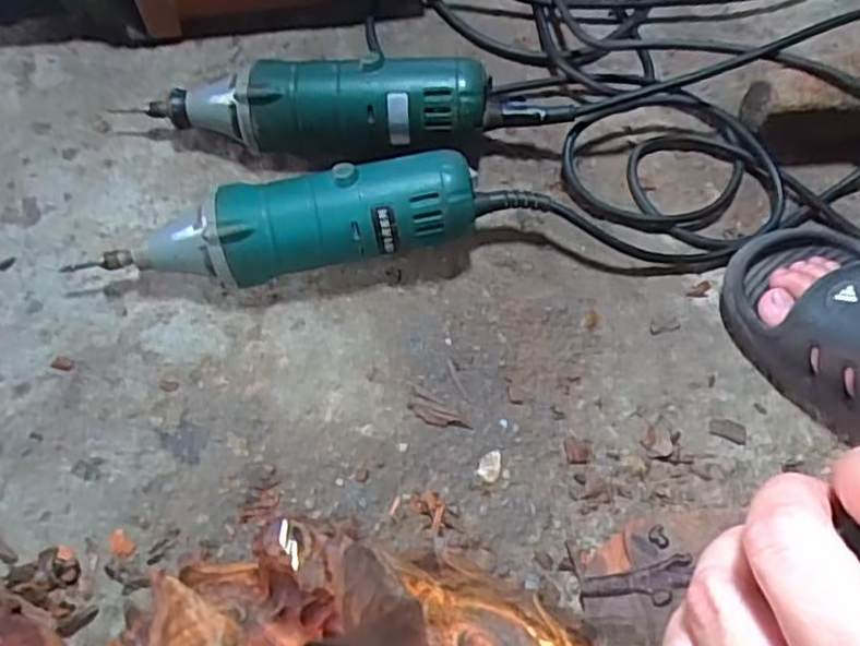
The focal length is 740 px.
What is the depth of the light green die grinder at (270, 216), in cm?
42.1
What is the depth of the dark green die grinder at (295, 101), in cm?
45.6
